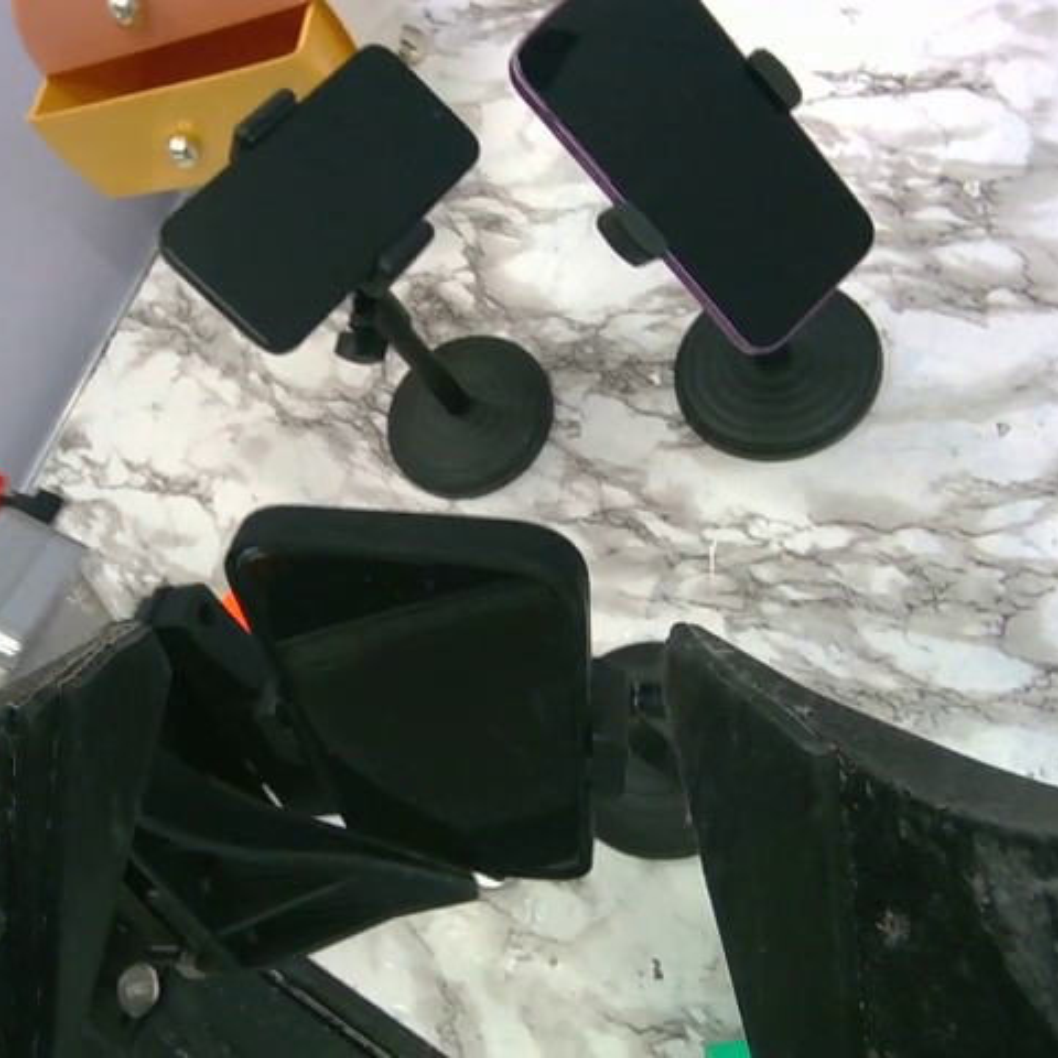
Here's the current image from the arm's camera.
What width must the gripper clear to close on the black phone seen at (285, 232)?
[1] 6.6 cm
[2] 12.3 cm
1
